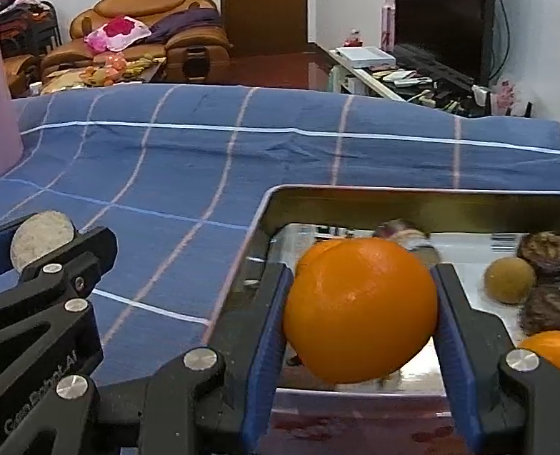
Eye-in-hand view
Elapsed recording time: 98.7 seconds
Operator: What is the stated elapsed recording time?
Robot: 98.7 seconds
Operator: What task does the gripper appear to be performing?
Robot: The gripper appears to be picking up or placing a round orange fruit at a container that holds other items.
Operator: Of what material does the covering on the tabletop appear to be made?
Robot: The covering on the tabletop appears to be made of fabric.
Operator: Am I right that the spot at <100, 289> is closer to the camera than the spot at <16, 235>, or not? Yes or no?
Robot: No
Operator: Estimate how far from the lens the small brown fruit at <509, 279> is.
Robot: Approximately 0.216 meters
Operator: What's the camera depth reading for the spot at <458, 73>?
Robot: Approximately 1.474 meters
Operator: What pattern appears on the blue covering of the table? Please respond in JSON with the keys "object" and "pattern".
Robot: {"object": "blue table covering", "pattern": "crossing light-coloured lines forming a grid"}
